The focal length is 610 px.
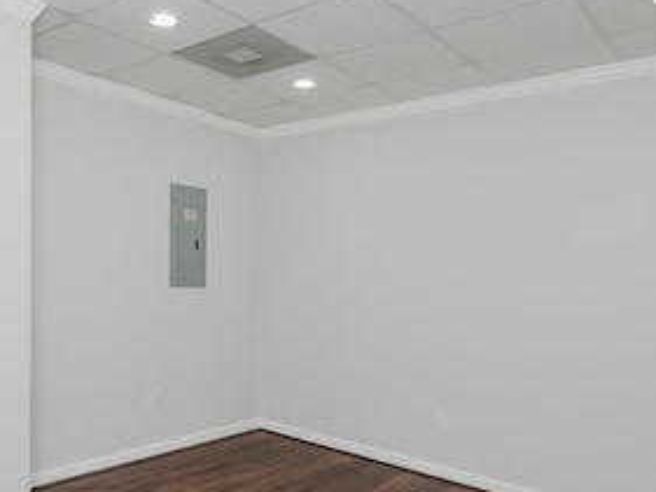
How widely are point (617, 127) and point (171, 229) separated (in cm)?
279

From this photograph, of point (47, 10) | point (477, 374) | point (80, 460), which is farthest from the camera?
point (477, 374)

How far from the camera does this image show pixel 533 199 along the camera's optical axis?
14.0ft

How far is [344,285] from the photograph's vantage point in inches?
193

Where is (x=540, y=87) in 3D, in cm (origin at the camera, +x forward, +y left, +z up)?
(428, -119, 93)

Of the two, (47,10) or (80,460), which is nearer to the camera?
(47,10)

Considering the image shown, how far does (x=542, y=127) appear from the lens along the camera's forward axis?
168 inches

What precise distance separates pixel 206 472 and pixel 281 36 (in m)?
2.77

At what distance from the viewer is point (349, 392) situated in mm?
4835

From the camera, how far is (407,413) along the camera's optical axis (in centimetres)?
458

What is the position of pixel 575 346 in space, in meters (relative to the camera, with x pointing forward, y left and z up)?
(4.09, -1.38, -0.62)

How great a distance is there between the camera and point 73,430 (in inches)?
143

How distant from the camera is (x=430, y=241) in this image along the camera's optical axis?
4.58 meters

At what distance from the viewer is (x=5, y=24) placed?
2620 mm

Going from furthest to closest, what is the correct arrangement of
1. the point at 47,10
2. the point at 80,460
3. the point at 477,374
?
the point at 477,374 → the point at 80,460 → the point at 47,10

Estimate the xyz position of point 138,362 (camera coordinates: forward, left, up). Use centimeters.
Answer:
(416, 136, -84)

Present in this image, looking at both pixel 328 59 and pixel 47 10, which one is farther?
pixel 328 59

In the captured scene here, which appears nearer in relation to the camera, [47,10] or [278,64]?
[47,10]

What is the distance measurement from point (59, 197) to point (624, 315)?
337 centimetres

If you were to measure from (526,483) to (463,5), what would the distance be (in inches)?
112

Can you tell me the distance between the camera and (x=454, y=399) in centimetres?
443

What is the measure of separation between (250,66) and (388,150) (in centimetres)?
139

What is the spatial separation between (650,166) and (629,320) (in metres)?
0.85
